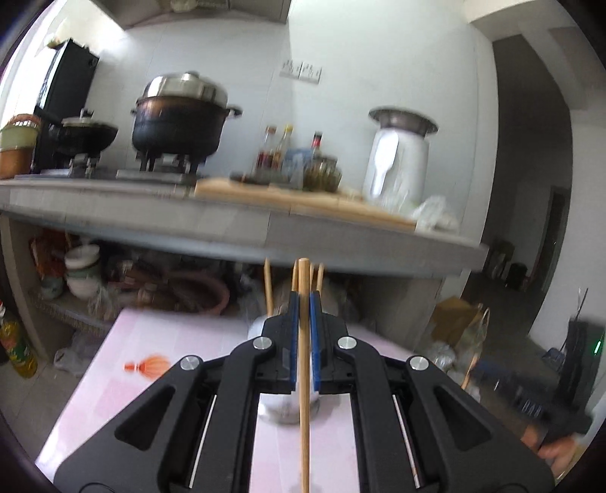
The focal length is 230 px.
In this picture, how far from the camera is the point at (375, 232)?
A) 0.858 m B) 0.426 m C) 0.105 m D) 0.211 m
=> B)
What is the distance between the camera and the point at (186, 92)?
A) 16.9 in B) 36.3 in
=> A)
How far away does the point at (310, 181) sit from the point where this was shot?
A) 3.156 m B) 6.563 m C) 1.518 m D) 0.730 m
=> D)
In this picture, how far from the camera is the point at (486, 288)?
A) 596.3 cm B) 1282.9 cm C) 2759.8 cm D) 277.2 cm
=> D)
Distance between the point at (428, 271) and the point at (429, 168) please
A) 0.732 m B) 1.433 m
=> A)
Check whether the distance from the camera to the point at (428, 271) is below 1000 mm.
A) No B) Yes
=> B)
